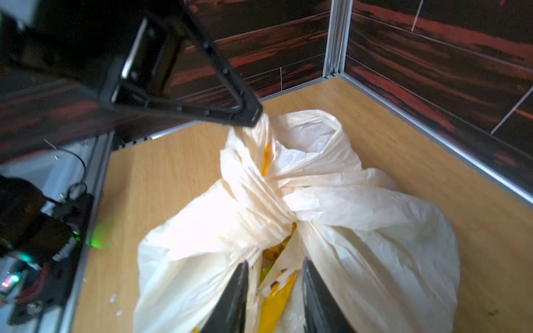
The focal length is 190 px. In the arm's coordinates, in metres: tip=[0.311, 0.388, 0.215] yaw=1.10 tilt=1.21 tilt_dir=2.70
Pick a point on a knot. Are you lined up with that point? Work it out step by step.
Knot: at (271, 198)
Going straight down, the gripper lands at: (283, 319)
Offset right in the image ~ 0.000 m
Offset up in the image ~ 0.039 m
Image right, in the arm's axes = (cos(yaw), sin(yaw)) = (cos(1.10), sin(1.10)) = (0.454, 0.891)
Image up, in the arm's axes = (-sin(yaw), cos(yaw)) = (-0.891, 0.454)
Move = offset right * image right + offset up * image up = 0.000 * (0.454, 0.891) + 0.039 * (-0.891, 0.454) = (-0.035, 0.018) m
Target = tip + move = (0.311, 0.388) + (-0.035, 0.018) = (0.276, 0.406) m
Distance to move = sqrt((-0.035)**2 + 0.018**2) = 0.039 m
Lined up (within 0.02 m)? 0.039 >= 0.02, so no
